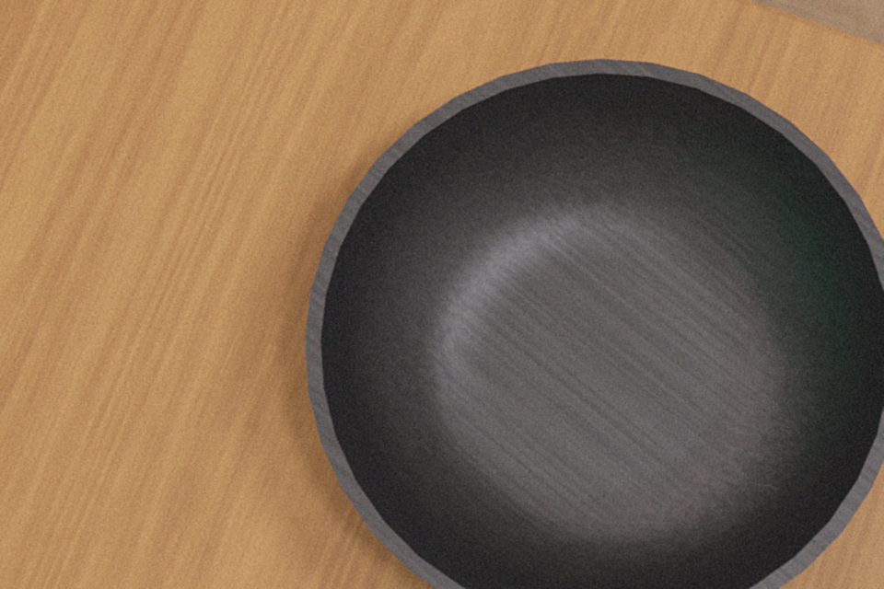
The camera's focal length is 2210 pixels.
Give me the direct distance from the spot at pixel (686, 37) to the bowl at (601, 338).
[a] 14.6 centimetres
[b] 6.9 centimetres
-> [b]
Give me the depth of the spot at pixel (820, 417).
[a] 20.1 centimetres
[b] 42.8 centimetres
-> [b]
Give me the depth of the bowl at (601, 338).
[a] 26.5 centimetres
[b] 74.6 centimetres
[c] 125.2 centimetres
[d] 44.5 centimetres
-> [d]
Based on this photo, what's the distance between the spot at pixel (654, 569) and the spot at pixel (684, 555)?
-> 0.7 centimetres
What's the depth of the spot at pixel (310, 28) in this frame?
[a] 47.0 centimetres
[b] 31.1 centimetres
-> [a]
